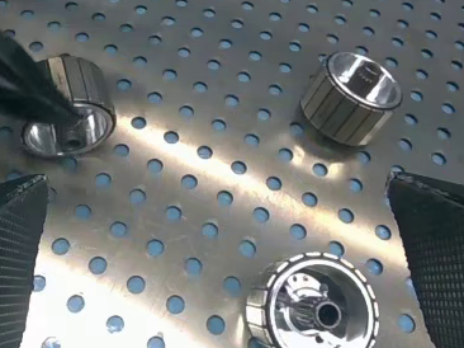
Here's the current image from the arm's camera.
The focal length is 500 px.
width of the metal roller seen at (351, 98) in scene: 3.4 centimeters
